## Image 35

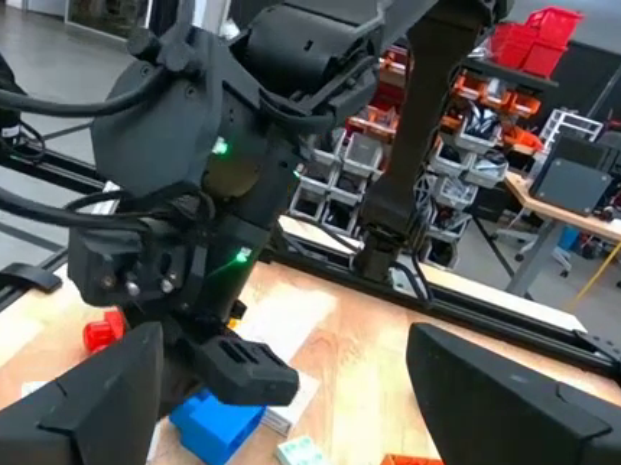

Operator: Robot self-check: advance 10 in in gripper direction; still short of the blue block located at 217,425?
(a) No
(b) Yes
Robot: a
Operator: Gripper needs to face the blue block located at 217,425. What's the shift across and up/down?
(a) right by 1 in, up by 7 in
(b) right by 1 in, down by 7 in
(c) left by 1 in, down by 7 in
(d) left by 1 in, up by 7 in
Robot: c
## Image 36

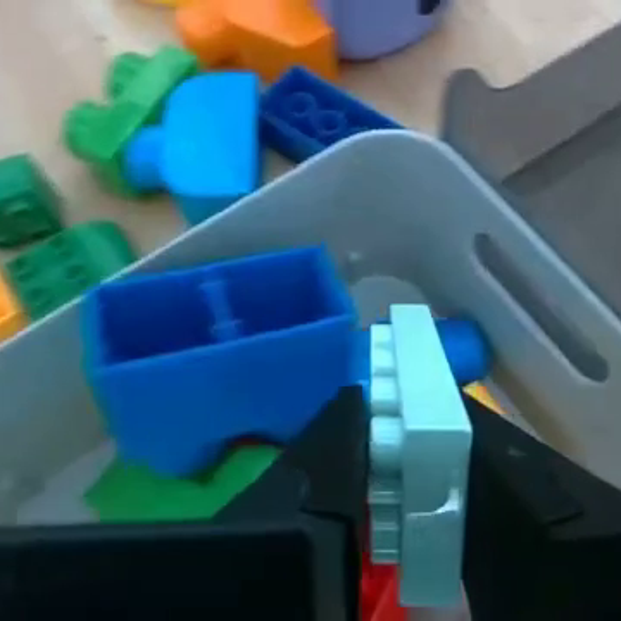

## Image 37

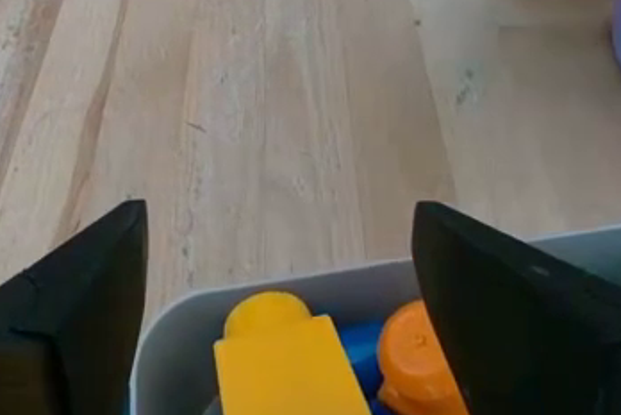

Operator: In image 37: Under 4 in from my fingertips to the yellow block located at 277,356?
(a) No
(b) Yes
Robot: b
